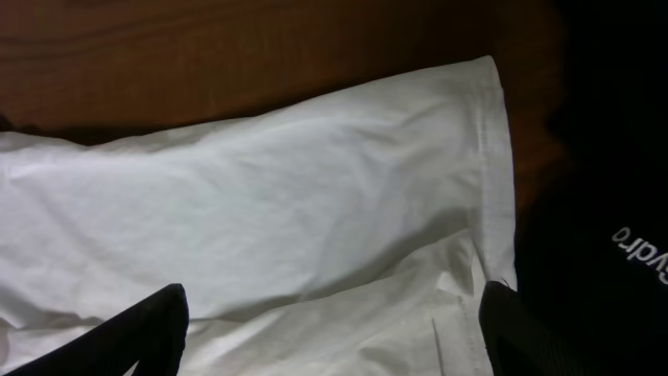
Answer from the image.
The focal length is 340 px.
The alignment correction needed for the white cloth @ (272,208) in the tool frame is 1.7 inches left and 1.9 inches down.
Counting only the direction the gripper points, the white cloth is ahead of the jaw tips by 5.9 inches.
